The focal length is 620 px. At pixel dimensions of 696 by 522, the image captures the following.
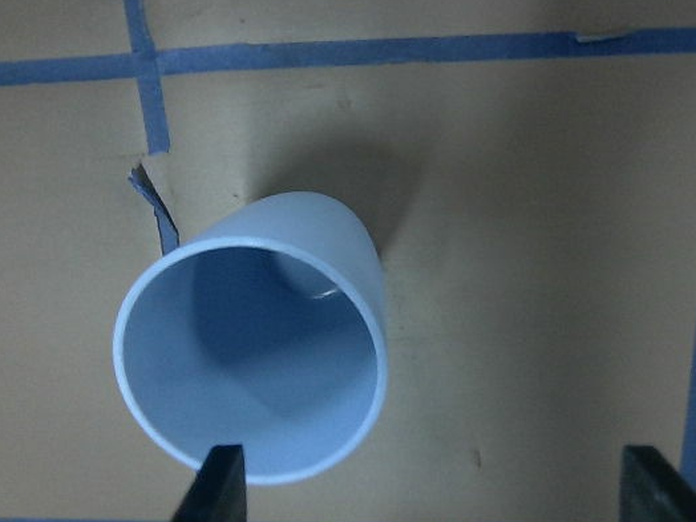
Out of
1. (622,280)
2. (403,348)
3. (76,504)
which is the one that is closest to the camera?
(622,280)

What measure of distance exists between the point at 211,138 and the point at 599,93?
162mm

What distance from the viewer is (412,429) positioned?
0.30 metres

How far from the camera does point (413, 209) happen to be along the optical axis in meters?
0.27

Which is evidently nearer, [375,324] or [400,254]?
[375,324]

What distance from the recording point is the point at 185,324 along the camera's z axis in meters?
0.22

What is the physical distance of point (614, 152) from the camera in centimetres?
24.9

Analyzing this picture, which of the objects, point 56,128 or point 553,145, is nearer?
point 553,145

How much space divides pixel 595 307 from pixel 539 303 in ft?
0.08

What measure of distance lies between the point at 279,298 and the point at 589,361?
0.15m

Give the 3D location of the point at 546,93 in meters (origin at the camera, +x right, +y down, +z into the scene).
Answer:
(0.081, -0.068, 0.245)

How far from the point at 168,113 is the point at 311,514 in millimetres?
214

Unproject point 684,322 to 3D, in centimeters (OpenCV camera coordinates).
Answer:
(15.2, 2.8, 27.1)

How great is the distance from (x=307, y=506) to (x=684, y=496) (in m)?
0.24

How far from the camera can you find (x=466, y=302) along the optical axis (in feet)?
0.92

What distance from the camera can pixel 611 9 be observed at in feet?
0.76

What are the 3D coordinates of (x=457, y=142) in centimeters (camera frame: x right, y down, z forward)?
(4.6, -5.0, 25.5)

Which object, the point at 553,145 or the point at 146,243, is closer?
the point at 553,145

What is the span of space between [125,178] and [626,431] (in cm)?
26.1

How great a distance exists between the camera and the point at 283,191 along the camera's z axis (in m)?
0.27

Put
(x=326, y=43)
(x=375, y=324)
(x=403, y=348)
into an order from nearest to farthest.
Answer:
(x=375, y=324)
(x=326, y=43)
(x=403, y=348)

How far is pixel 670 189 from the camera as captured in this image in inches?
9.92

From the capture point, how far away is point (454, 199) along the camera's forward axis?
26.3cm
